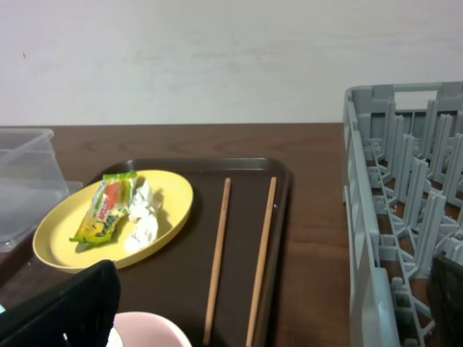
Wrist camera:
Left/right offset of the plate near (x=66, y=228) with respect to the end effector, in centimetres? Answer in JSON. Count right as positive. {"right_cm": -25.0}
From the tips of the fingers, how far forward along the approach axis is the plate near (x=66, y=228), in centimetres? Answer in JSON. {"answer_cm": 24.6}
